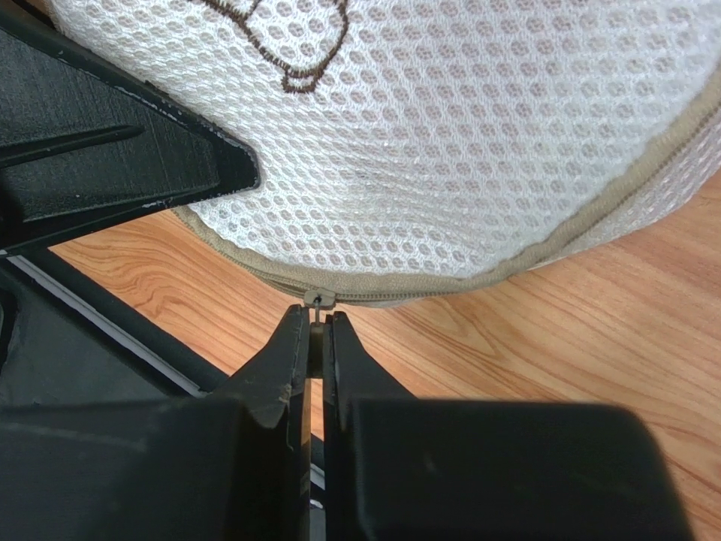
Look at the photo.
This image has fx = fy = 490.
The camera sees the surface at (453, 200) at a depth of 12.1 cm.
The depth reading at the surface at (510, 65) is 10.4 cm.
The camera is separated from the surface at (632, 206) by 11.4 cm.
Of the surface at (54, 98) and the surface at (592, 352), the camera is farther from the surface at (592, 352).
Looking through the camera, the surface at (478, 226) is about 12.2 cm away.
